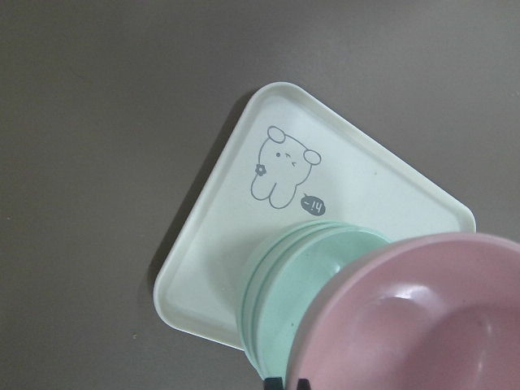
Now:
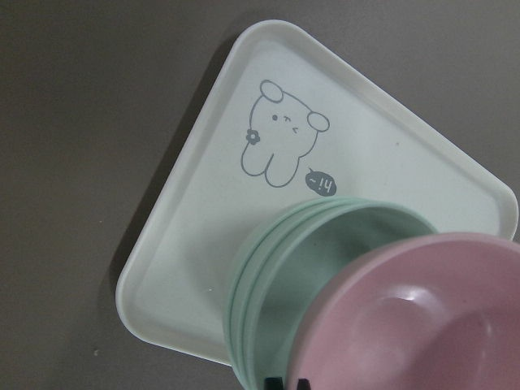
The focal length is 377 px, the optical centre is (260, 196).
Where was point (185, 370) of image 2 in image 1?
[202, 352]
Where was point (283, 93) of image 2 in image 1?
[285, 136]
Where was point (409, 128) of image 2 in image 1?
[384, 162]
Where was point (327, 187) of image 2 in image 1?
[318, 208]
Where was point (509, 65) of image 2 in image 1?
[470, 109]
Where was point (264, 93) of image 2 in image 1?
[270, 136]
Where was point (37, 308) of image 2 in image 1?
[94, 300]
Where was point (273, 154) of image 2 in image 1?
[276, 183]
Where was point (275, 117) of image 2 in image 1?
[278, 154]
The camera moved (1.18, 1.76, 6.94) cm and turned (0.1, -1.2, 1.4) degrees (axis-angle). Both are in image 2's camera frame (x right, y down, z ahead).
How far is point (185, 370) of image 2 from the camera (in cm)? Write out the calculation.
In image 1: (202, 352)
Lens distortion: small
Corrected for the turn = (202, 352) rotated by (-0.1, 1.2, -1.4) degrees = (214, 354)
Shift in x = 214 - 185 = 29 px
Pixels from centre = 214 - 260 = -46 px
Depth = (focal length × move right - pixels from centre × move ahead) / shift = (377 × 1.18 - (-46) × 6.94) / 29 = (444.86 - (-319.24)) / 29 = 764.1 / 29 = 26.3 cm
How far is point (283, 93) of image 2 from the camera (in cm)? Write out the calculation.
In image 1: (285, 136)
Lens distortion: small
Corrected for the turn = (285, 136) rotated by (-0.1, 1.2, -1.4) degrees = (291, 136)
Shift in y = 136 - 93 = 43 px
Pixels from centre = 136 - 196 = -60 px
Depth = (focal length × move down - pixels from centre × move ahead) / shift = (377 × 1.76 - (-60) × 6.94) / 43 = (663.52 - (-416.4)) / 43 = 1079.92 / 43 = 25.1 cm
